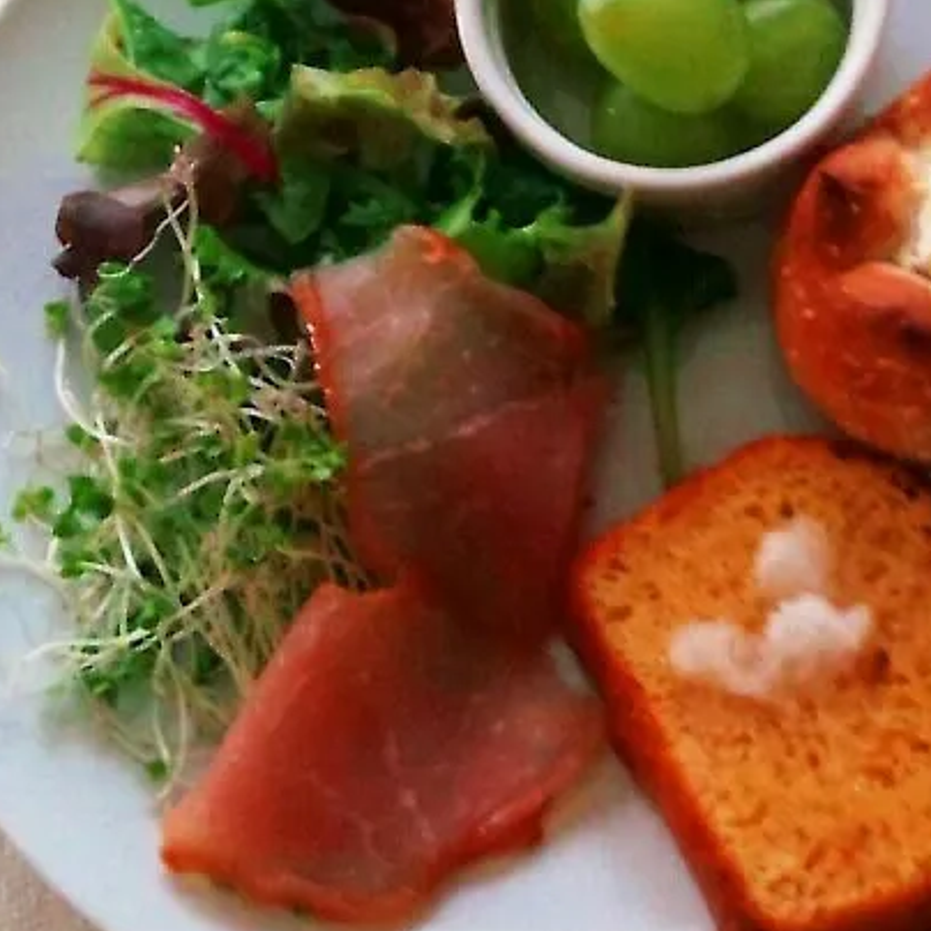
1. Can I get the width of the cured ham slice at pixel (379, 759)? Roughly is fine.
2 inches.
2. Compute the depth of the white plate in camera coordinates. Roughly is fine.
19 inches.
